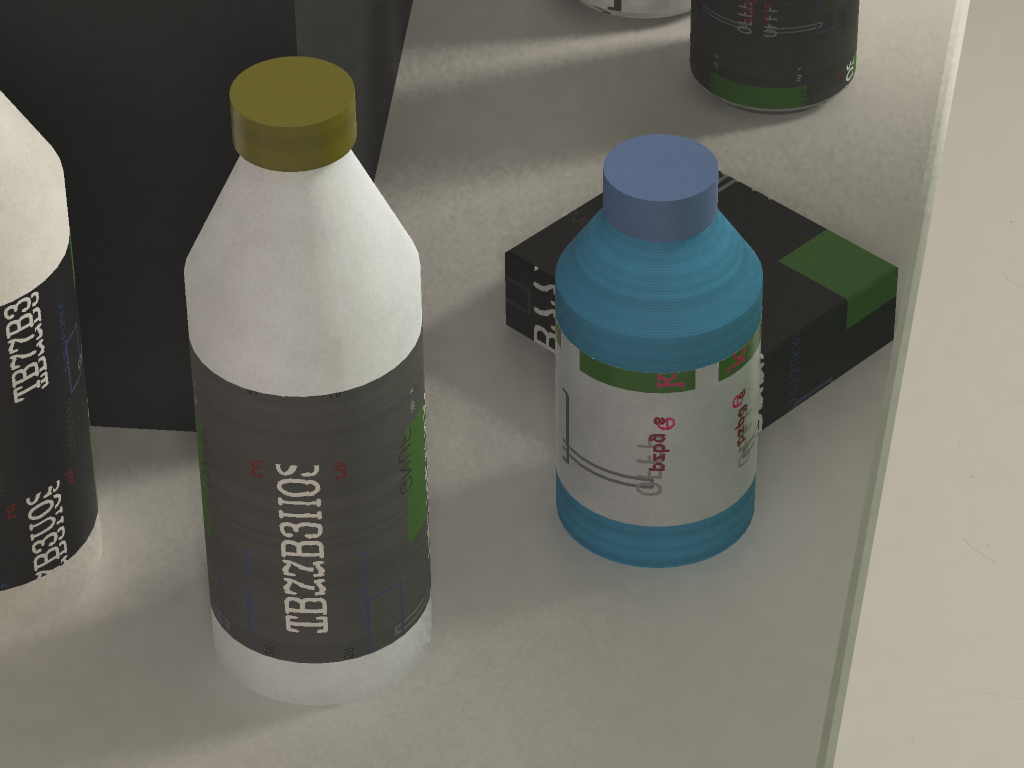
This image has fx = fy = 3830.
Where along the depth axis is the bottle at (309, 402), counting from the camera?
939 mm

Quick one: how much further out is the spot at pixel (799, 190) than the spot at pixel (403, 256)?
238 mm

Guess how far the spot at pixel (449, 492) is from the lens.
1070 mm

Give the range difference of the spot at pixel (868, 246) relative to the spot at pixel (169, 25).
152 mm

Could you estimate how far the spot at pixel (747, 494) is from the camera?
1047 mm

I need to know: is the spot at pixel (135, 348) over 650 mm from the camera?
yes

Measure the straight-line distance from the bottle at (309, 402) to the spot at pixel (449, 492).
137 mm

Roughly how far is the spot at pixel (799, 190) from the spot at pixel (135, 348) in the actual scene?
226 mm

